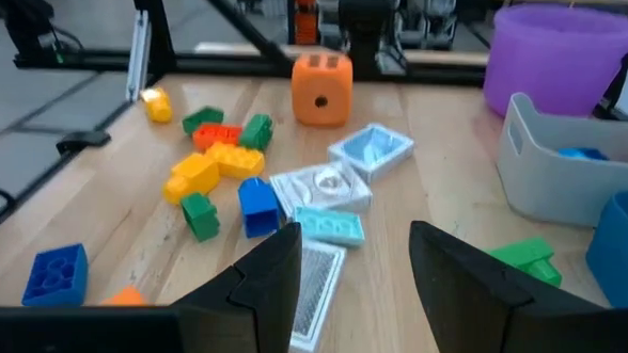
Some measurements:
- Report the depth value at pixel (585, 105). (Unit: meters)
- 0.46 m
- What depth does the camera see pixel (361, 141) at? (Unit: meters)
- 0.42 m
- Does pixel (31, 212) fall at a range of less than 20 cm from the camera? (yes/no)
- no
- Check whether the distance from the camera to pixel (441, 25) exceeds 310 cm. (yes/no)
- no
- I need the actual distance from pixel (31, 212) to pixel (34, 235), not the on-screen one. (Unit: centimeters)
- 4 cm
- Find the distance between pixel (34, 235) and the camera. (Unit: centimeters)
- 33 cm
